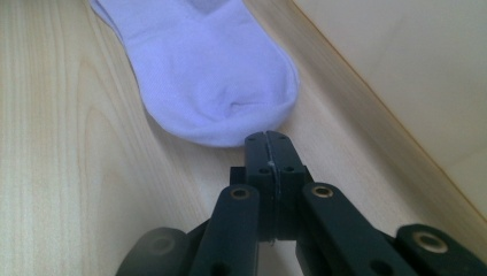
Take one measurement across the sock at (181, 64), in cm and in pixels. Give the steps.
Real size ≈ 8.2 cm
Opposite edges: (139, 88), (257, 24)
Size in the image = √((257 - 139)² + (88 - 24)²) = 134 px
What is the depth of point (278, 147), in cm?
8.4
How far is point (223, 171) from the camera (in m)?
0.12
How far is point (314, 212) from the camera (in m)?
0.06
